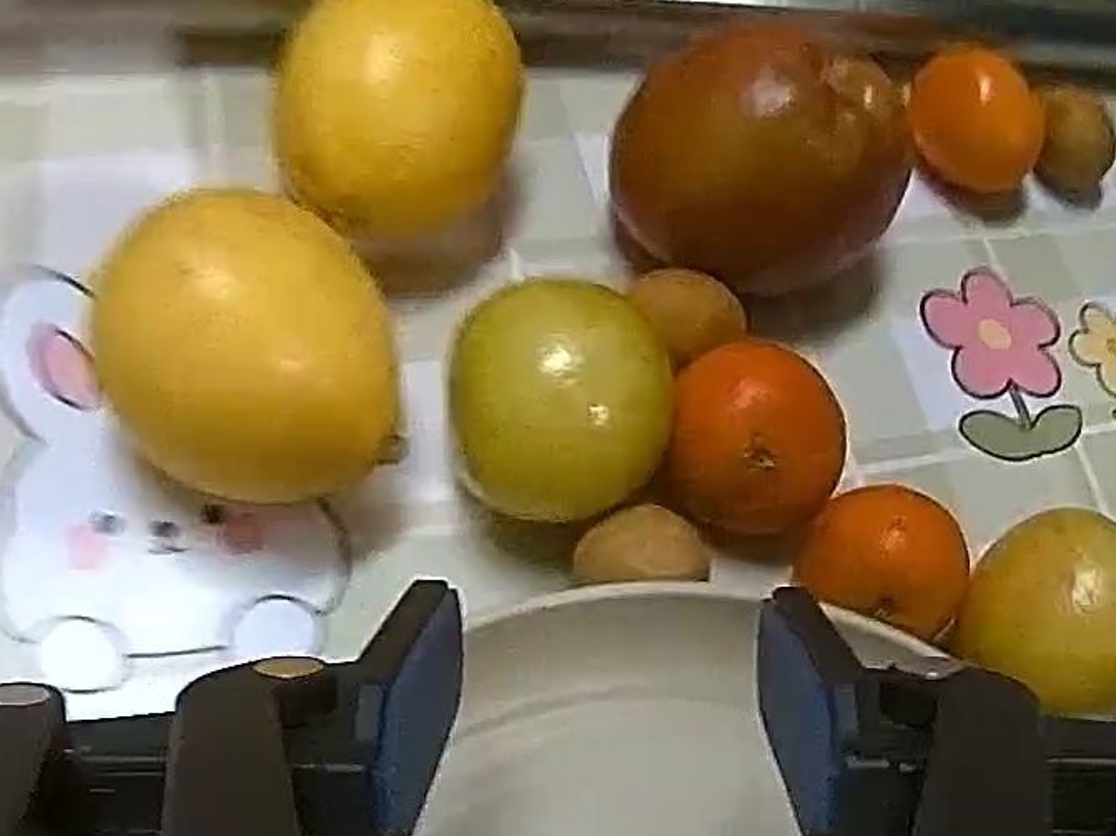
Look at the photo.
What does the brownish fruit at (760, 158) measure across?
around 0.065 meters

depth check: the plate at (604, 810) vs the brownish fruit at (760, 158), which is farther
the brownish fruit

